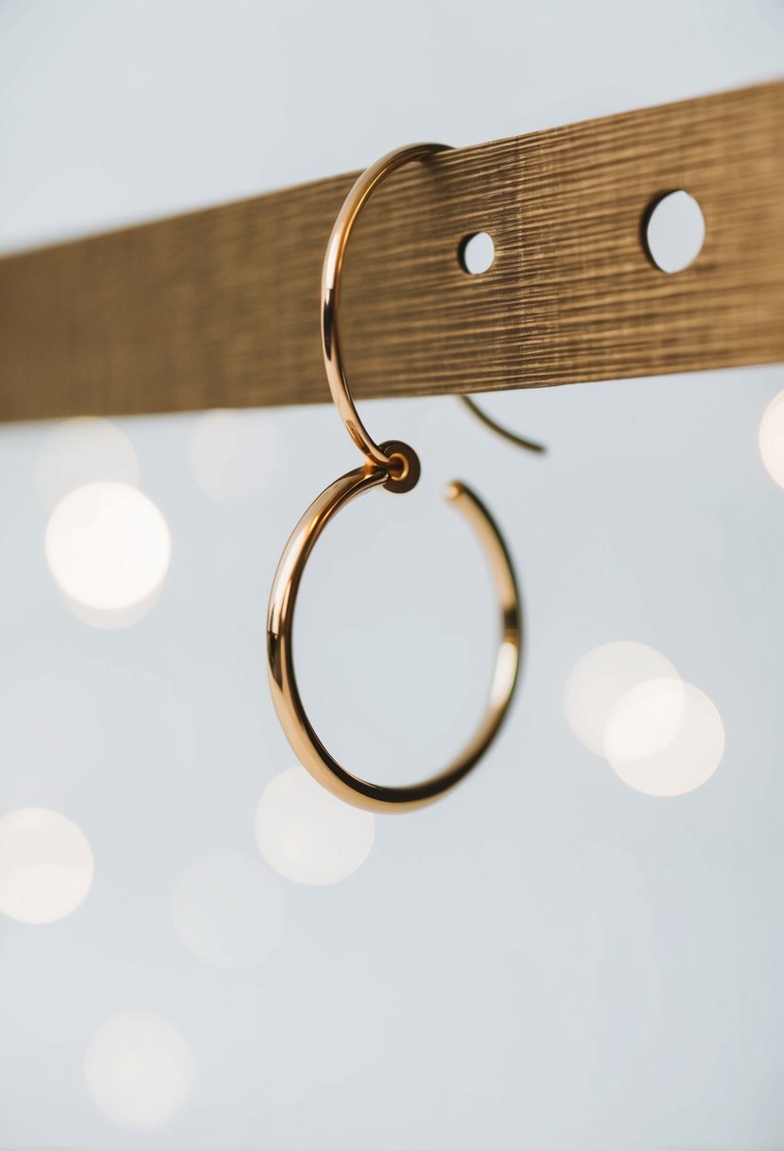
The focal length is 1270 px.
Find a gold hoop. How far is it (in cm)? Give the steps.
Position in the image: (331, 507)
Edges: (358, 181), (387, 811)
Apparent span = √((387 - 358)² + (811 - 181)²) = 631 px
Real span ≈ 4.0 cm
Distance from the camera = focal length · real span / apparent span = 1270 · 4.0 / 631 = 8.1 cm
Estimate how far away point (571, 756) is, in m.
0.11
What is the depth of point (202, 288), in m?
0.11
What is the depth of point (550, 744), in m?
0.11
